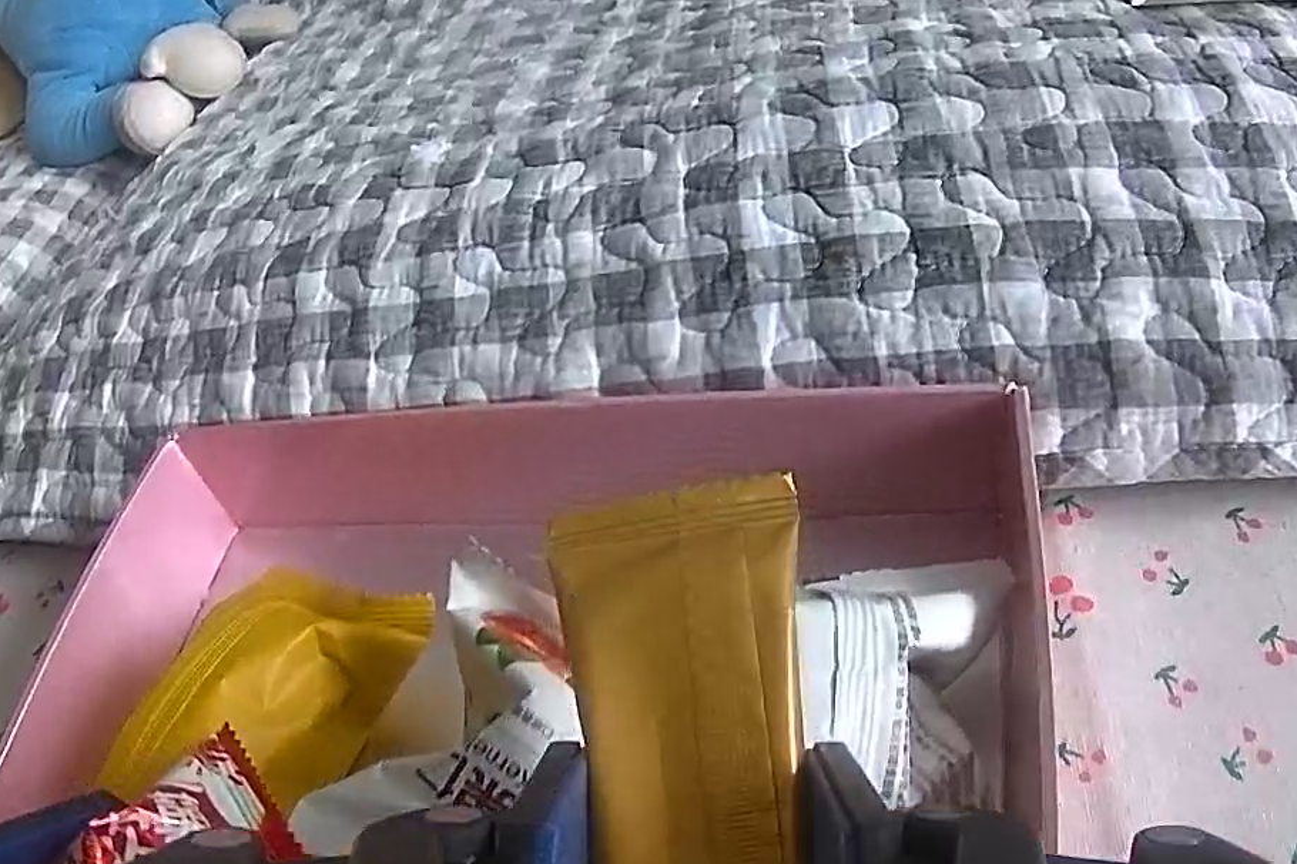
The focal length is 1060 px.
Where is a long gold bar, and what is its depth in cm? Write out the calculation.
Location: (699, 767)
Edges: (592, 785), (796, 765)
Span in pixels = √((796 - 592)² + (785 - 765)²) = 205 px
Actual span ≈ 2.6 cm
Distance = focal length · actual span / span in pixels = 1060 · 2.6 / 205 = 13.4 cm
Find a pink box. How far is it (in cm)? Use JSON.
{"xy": [193, 511], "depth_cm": 30.7}
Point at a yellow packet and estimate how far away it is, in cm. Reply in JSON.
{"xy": [264, 682], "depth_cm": 23.0}
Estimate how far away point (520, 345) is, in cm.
30.6
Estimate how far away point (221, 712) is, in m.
0.224
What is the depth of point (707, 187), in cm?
30.0
